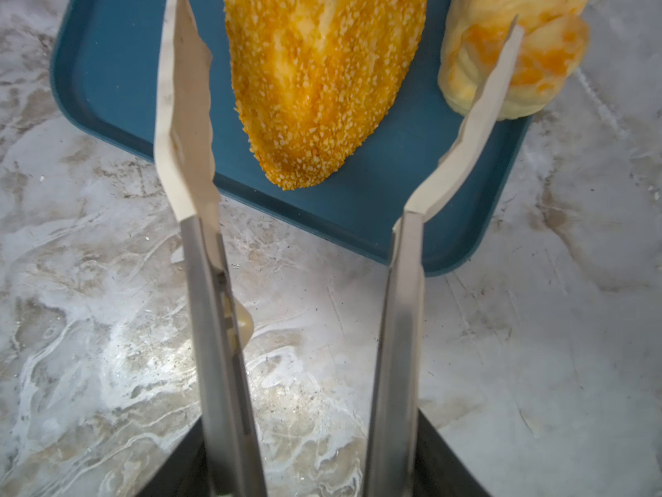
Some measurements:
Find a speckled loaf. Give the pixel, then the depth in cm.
(325, 86), 12.0 centimetres
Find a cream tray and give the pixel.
no cream tray in this image
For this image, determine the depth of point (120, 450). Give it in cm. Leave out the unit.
17.0
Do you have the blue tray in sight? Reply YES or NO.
YES
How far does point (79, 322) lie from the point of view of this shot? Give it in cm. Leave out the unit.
16.7
